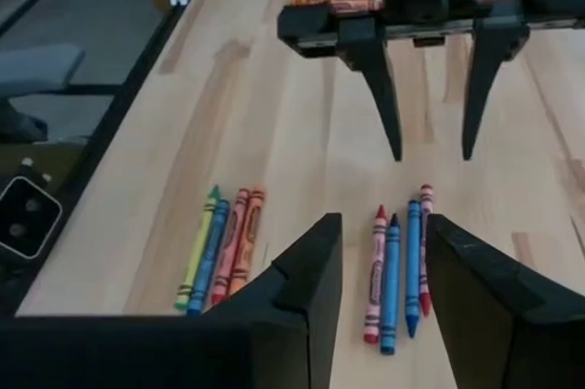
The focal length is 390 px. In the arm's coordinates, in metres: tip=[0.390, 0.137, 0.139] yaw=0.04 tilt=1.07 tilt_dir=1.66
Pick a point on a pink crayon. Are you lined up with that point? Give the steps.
Pink crayon: pixel (378, 226)
Going straight down, the gripper lands at: (393, 368)
Offset right in the image ≈ -0.005 m
Offset up in the image ≈ 0.086 m
Image right, in the arm's axes = (cos(yaw), sin(yaw)) = (cos(0.04), sin(0.04)) = (0.999, 0.040)
Image up, in the arm's axes = (-sin(yaw), cos(yaw)) = (-0.040, 0.999)
Move = offset right × image right + offset up × image up = -0.005 × (0.999, 0.040) + 0.086 × (-0.040, 0.999) = (-0.008, 0.086) m
Goal = tip + move = (0.390, 0.137) + (-0.008, 0.086) = (0.382, 0.223) m
Length of the move = √((-0.008)² + 0.086²) = 0.086 m
Lined up (within 0.02 m)? 0.086 ≥ 0.02, so no
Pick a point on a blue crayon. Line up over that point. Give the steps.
Blue crayon: pixel (389, 297)
Going straight down, the gripper lands at: (393, 368)
Offset right in the image ≈ -0.001 m
Offset up in the image ≈ 0.037 m
Image right, in the arm's axes = (cos(yaw), sin(yaw)) = (cos(0.04), sin(0.04)) = (0.999, 0.040)
Image up, in the arm's axes = (-sin(yaw), cos(yaw)) = (-0.040, 0.999)
Move = offset right × image right + offset up × image up = -0.001 × (0.999, 0.040) + 0.037 × (-0.040, 0.999) = (-0.002, 0.037) m
Goal = tip + move = (0.390, 0.137) + (-0.002, 0.037) = (0.388, 0.174) m
Length of the move = √((-0.002)² + 0.037²) = 0.037 m
Lined up already (within 0.02 m)? 0.037 ≥ 0.02, so no
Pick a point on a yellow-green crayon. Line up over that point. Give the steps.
Yellow-green crayon: pixel (185, 288)
Going straight down, the gripper lands at: (393, 368)
Offset right in the image ≈ -0.127 m
Offset up in the image ≈ 0.045 m
Image right, in the arm's axes = (cos(yaw), sin(yaw)) = (cos(0.04), sin(0.04)) = (0.999, 0.040)
Image up, in the arm's axes = (-sin(yaw), cos(yaw)) = (-0.040, 0.999)
Move = offset right × image right + offset up × image up = -0.127 × (0.999, 0.040) + 0.045 × (-0.040, 0.999) = (-0.129, 0.040) m
Goal = tip + move = (0.390, 0.137) + (-0.129, 0.040) = (0.261, 0.177) m
Length of the move = √((-0.129)² + 0.040²) = 0.135 m
Lined up already (within 0.02 m)? 0.135 ≥ 0.02, so no
